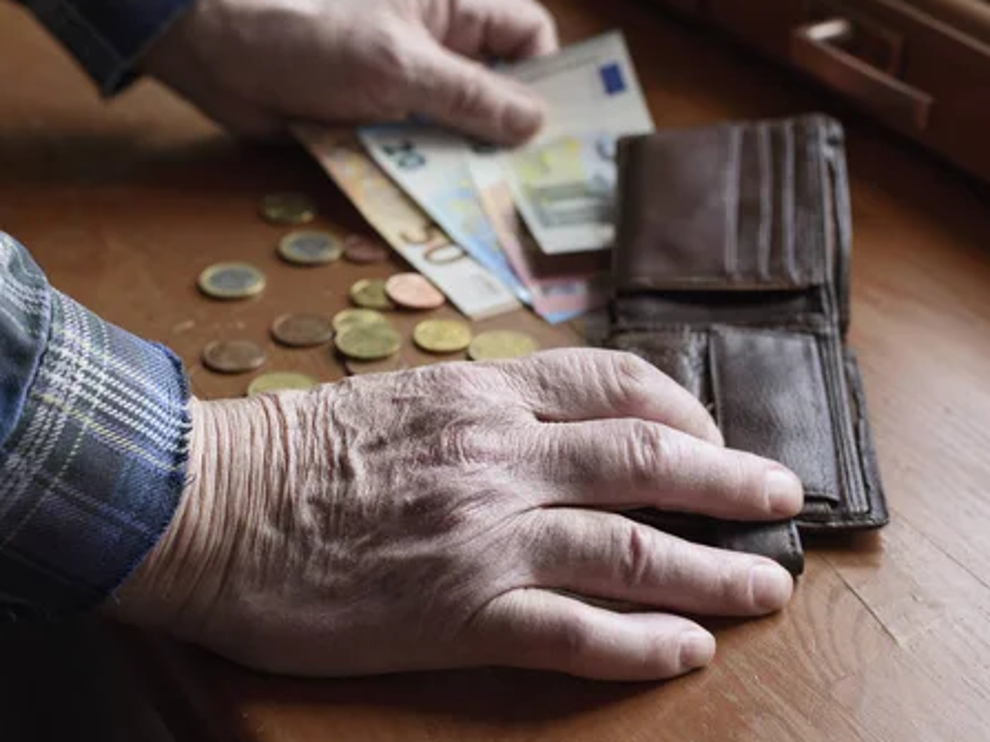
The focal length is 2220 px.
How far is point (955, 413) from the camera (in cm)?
72.7
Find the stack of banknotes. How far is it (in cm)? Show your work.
Position in the image: (506, 189)
Edge pixels: (377, 229), (652, 127)
Size in the image = sqrt((652 - 377)^2 + (229 - 127)^2) = 293 px
Actual size: about 11.1 cm
Depth = focal length * actual size / size in the image = 2220 * 11.1 / 293 = 84.1 cm
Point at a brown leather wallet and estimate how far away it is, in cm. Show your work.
Position in the image: (751, 306)
Edge pixels: (703, 129), (800, 568)
Size in the image = sqrt((800 - 703)^2 + (568 - 129)^2) = 450 px
Actual size: about 15.1 cm
Depth = focal length * actual size / size in the image = 2220 * 15.1 / 450 = 74.5 cm
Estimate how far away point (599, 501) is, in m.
0.668
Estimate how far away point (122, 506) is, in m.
0.655
